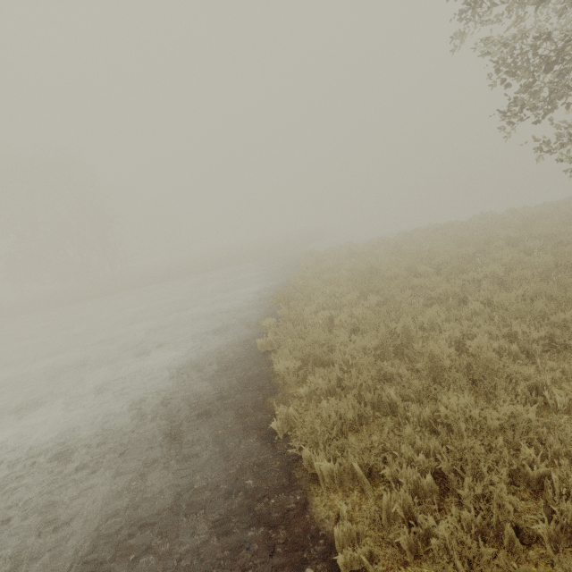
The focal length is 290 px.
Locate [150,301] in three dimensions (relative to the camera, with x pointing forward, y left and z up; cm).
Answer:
(1880, 890, -103)

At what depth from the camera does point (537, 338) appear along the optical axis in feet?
15.3

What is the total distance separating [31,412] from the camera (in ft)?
23.2

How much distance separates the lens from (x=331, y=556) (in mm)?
2629

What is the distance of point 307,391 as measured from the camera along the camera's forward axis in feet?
15.7

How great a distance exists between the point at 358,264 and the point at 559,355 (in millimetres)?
7979

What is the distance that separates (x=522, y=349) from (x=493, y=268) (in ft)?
13.5

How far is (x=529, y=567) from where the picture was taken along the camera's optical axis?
1.80 m

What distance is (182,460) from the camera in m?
4.24

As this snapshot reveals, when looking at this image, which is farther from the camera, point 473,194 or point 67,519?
point 473,194

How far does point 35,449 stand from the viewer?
18.0ft

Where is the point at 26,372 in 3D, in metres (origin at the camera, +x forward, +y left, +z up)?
(10.43, 9.47, -3.15)

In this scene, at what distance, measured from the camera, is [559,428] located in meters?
3.21

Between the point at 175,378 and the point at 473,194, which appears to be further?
the point at 473,194

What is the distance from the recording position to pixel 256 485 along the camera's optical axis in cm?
353

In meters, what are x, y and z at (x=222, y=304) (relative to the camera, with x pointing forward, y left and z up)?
(13.30, 2.93, -0.85)

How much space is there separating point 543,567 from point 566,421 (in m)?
1.88

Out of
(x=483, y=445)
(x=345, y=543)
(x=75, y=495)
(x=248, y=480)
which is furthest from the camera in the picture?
(x=75, y=495)

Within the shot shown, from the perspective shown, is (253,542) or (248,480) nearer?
(253,542)

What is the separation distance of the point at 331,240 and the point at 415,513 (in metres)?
28.2

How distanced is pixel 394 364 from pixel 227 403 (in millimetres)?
3187

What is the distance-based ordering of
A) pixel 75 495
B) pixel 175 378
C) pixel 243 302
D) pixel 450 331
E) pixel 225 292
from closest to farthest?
pixel 75 495, pixel 450 331, pixel 175 378, pixel 243 302, pixel 225 292

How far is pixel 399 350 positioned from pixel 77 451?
6.23 meters
